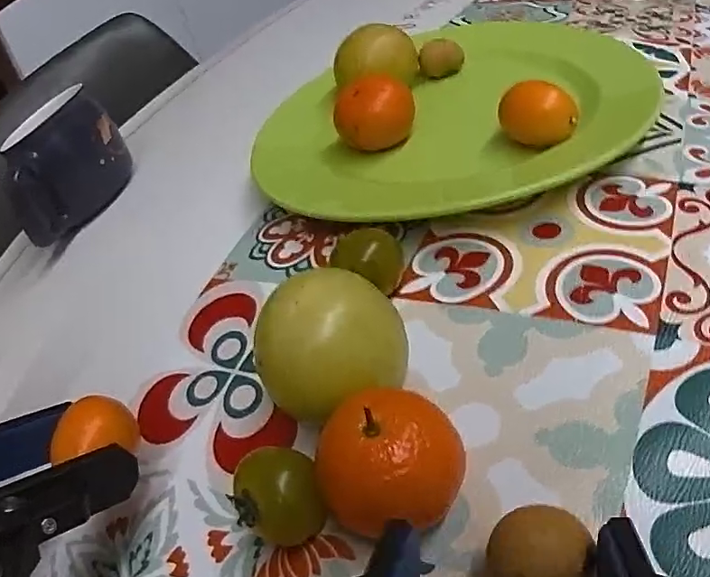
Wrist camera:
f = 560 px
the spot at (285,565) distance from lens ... 150 mm
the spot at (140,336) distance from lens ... 254 mm
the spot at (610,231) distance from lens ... 200 mm
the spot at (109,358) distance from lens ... 252 mm
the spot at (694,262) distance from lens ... 176 mm
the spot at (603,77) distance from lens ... 264 mm
